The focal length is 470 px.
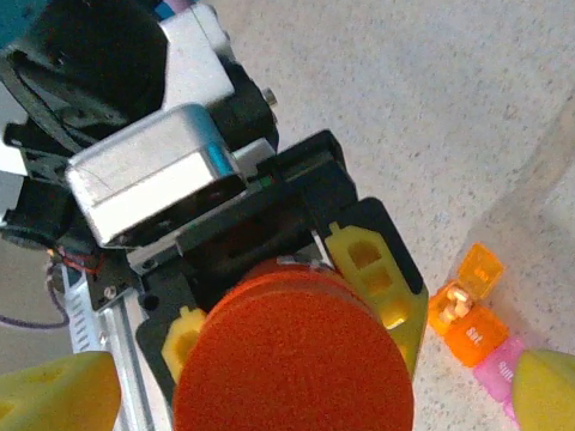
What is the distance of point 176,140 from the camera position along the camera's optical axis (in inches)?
4.82

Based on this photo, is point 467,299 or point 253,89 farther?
point 467,299

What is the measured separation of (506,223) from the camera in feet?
1.21

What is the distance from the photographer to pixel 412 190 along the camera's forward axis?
16.33 inches

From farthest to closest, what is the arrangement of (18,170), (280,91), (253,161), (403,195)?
(280,91) > (403,195) > (18,170) > (253,161)

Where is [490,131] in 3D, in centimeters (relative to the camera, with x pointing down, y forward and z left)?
(-7.3, 39.4, -17.5)

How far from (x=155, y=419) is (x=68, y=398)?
0.45 metres

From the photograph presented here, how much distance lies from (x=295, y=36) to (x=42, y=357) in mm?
497

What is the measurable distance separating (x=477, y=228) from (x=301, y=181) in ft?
0.82

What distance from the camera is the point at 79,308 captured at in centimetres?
58.0

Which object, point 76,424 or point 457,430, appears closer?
point 76,424

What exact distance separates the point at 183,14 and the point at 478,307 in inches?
11.70

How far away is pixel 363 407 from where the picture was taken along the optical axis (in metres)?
0.09

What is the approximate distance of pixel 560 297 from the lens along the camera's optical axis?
1.097 feet

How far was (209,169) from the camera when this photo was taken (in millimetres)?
122

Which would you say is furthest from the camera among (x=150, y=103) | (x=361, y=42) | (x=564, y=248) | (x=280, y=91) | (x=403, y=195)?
(x=280, y=91)

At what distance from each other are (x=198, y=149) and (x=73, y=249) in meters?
0.48

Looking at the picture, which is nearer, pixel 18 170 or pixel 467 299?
pixel 18 170

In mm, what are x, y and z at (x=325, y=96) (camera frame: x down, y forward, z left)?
(-127, 494, -40)

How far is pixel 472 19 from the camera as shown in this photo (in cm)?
43.3

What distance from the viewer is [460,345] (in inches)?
13.34

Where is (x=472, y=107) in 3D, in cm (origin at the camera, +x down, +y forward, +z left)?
(-9.7, 40.9, -16.6)

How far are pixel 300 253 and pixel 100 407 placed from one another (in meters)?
0.12
